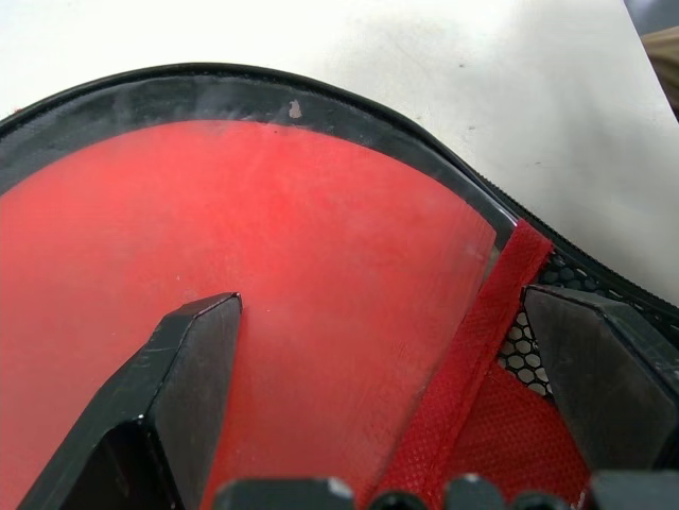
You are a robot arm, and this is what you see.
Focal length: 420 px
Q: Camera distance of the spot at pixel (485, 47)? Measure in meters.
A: 0.204 m.
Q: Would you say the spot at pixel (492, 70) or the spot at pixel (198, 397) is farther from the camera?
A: The spot at pixel (492, 70).
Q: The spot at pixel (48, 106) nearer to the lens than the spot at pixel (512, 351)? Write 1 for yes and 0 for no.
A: 0
